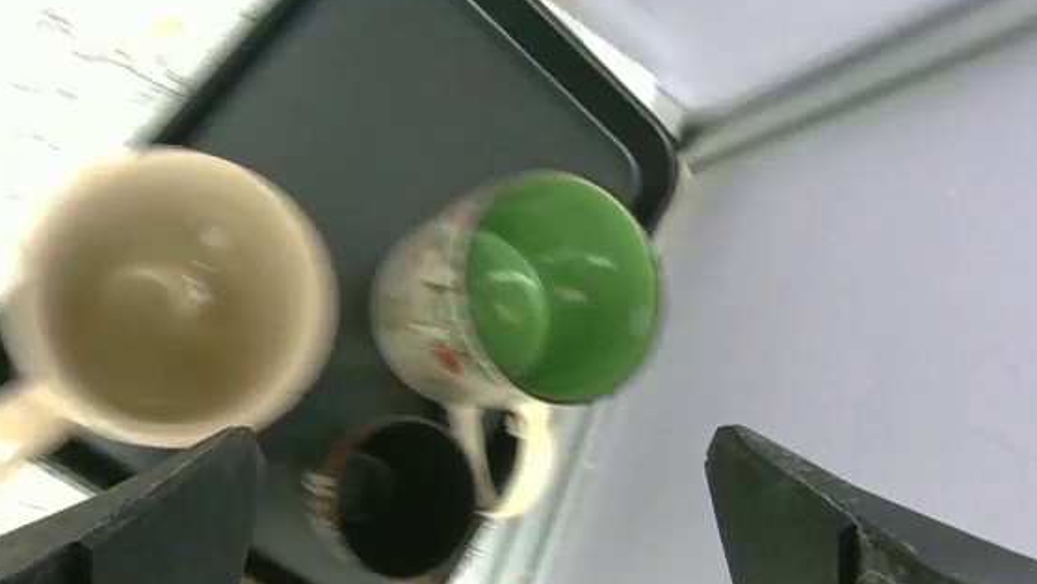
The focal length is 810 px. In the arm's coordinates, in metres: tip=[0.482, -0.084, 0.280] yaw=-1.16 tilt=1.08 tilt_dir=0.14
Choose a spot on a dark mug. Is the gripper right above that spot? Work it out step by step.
Dark mug: at (389, 491)
Spot straight below the gripper: (233, 453)
Offset right in the picture ≈ 0.069 m
Offset up in the picture ≈ -0.018 m
Picture right, in the arm's axes = (cos(yaw), sin(yaw)) = (cos(-1.16), sin(-1.16)) = (0.399, -0.917)
Picture up, in the arm's axes = (-sin(yaw), cos(yaw)) = (0.917, 0.399)
Move = offset right × picture right + offset up × picture up = 0.069 × (0.399, -0.917) + (-0.018) × (0.917, 0.399) = (0.011, -0.070) m
New position = tip + move = (0.482, -0.084) + (0.011, -0.070) = (0.493, -0.154) m
Length of the move = √(0.011² + (-0.070)²) = 0.071 m
Lined up (within 0.02 m)? 0.071 ≥ 0.02, so no
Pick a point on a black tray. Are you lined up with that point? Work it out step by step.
Black tray: at (406, 84)
Spot straight below the gripper: (233, 453)
Offset right in the picture ≈ 0.081 m
Offset up in the picture ≈ 0.201 m
Picture right, in the arm's axes = (cos(yaw), sin(yaw)) = (cos(-1.16), sin(-1.16)) = (0.399, -0.917)
Picture up, in the arm's axes = (-sin(yaw), cos(yaw)) = (0.917, 0.399)
Move = offset right × picture right + offset up × picture up = 0.081 × (0.399, -0.917) + 0.201 × (0.917, 0.399) = (0.217, 0.006) m
New position = tip + move = (0.482, -0.084) + (0.217, 0.006) = (0.699, -0.078) m
Length of the move = √(0.217² + 0.006²) = 0.217 m
Lined up (within 0.02 m)? 0.217 ≥ 0.02, so no
